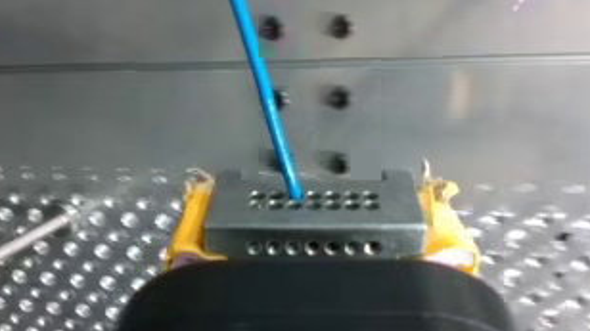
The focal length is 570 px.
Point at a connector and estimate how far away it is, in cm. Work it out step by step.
Location: (313, 226)
Opposite edges: (207, 214), (422, 214)
Apparent span = 422 − 207 = 215 px
True span ≈ 4.3 cm
Distance from the camera = focal length × true span / apparent span = 570 × 4.3 / 215 = 11.4 cm
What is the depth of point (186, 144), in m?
0.290
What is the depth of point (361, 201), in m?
0.118
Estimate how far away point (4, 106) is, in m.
0.308
